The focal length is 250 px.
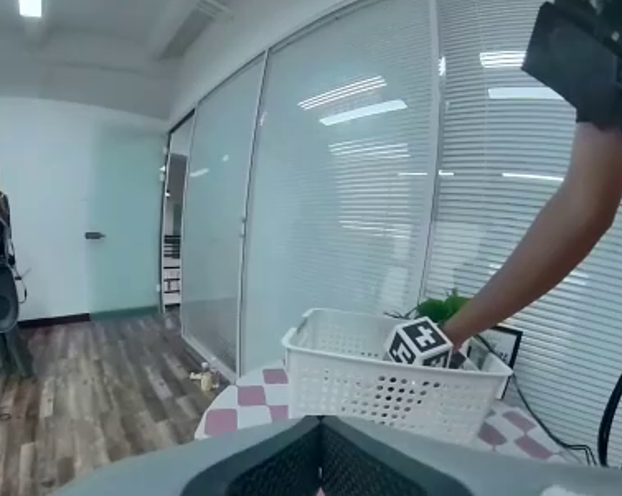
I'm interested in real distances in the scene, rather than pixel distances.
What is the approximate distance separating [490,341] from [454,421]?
1.535ft

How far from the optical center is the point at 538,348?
546 millimetres

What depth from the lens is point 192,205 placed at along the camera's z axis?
7.374 feet

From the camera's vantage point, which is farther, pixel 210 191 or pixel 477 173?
pixel 210 191

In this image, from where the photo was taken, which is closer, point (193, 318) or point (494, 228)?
point (494, 228)

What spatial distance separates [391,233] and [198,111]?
242.6 centimetres

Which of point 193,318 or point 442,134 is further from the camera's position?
point 193,318

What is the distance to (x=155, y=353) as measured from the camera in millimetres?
2001

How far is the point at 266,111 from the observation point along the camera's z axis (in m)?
1.545

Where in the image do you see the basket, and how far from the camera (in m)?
(376, 381), 0.310 m

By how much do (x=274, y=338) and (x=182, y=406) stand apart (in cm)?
81.7

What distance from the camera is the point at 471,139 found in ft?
2.486

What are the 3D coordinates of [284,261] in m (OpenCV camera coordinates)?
(-0.143, 0.069, 1.342)

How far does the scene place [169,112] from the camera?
9.969ft

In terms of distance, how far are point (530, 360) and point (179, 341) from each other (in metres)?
2.818

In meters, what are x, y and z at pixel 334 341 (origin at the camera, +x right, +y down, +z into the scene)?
(0.055, 0.226, 0.567)

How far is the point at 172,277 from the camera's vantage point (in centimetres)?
326.6

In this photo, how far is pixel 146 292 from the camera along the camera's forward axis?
2980mm
